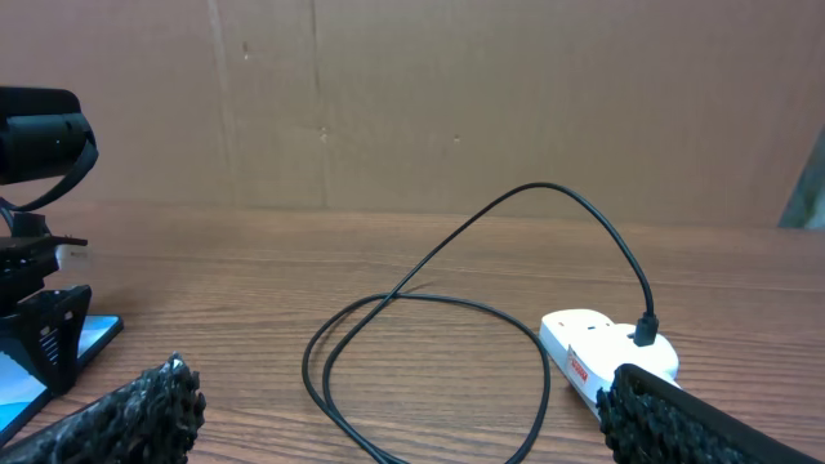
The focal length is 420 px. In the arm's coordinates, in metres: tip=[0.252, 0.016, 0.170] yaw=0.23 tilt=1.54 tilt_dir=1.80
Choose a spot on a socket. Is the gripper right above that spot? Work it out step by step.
Socket: pixel (587, 355)
Where the gripper would land: below the image
Gap right in the image ≈ 0.124 m
Gap up in the image ≈ 0.151 m
Image right, in the arm's axes = (cos(yaw), sin(yaw)) = (cos(0.23), sin(0.23)) = (0.974, 0.228)
Image up, in the arm's axes = (-sin(yaw), cos(yaw)) = (-0.228, 0.974)
Move = gap right · image right + gap up · image up = 0.124 · (0.974, 0.228) + 0.151 · (-0.228, 0.974) = (0.086, 0.175) m
New position = tip + move = (0.252, 0.016) + (0.086, 0.175) = (0.338, 0.191) m
Distance to move = √(0.086² + 0.175²) = 0.195 m
Lined up (within 0.02 m)? 0.195 ≥ 0.02, so no
